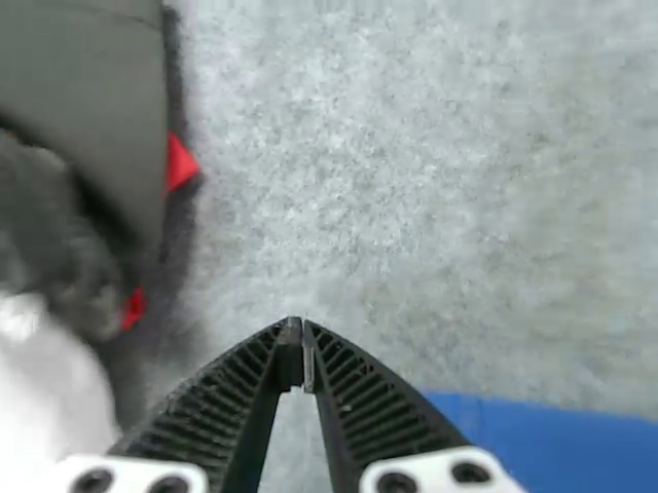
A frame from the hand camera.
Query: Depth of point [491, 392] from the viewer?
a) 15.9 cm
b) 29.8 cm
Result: a
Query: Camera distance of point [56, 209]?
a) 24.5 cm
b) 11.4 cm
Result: b
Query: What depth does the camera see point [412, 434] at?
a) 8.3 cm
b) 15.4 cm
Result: a
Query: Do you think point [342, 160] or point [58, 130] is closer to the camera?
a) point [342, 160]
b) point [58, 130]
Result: b
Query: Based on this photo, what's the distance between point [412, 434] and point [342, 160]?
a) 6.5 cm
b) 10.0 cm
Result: b
